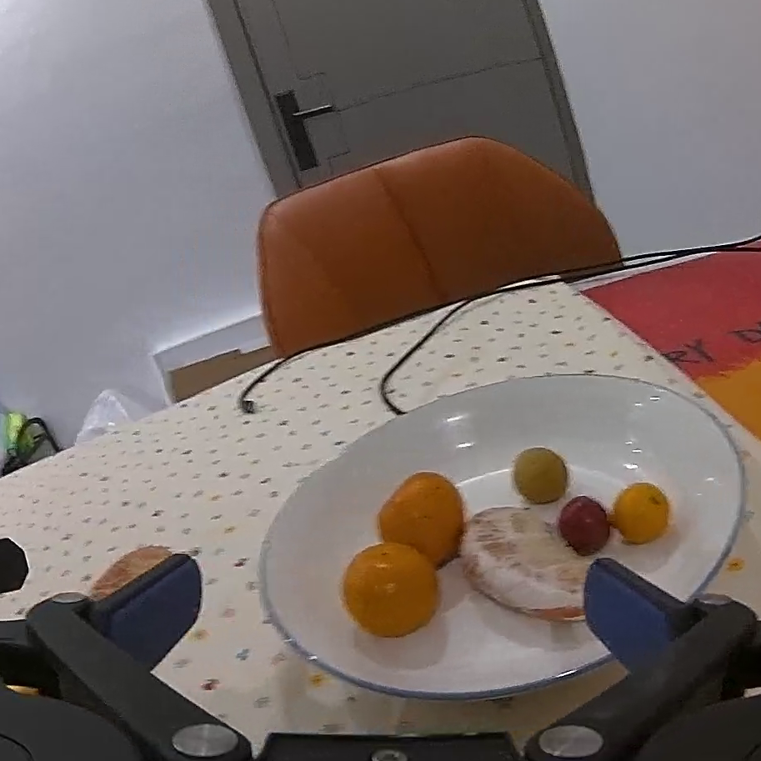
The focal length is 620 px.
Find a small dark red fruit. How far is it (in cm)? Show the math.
Pixel: (582, 523)
Opposite edges: (567, 543), (603, 507)
Size in the image = sqrt((603 - 567)^2 + (543 - 507)^2) = 51 px
Real size: about 2.1 cm
Depth = focal length * real size / size in the image = 620 * 2.1 / 51 = 25.5 cm
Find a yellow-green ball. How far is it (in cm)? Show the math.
Pixel: (540, 478)
Opposite edges: (513, 475), (568, 475)
Size in the image = 568 - 513 = 55 px
Real size: about 2.6 cm
Depth = focal length * real size / size in the image = 620 * 2.6 / 55 = 29.3 cm
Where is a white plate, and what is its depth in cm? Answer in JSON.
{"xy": [619, 432], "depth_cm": 29.4}
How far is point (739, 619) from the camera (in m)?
0.078
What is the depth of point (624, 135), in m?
1.367
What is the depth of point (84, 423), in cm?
169.9
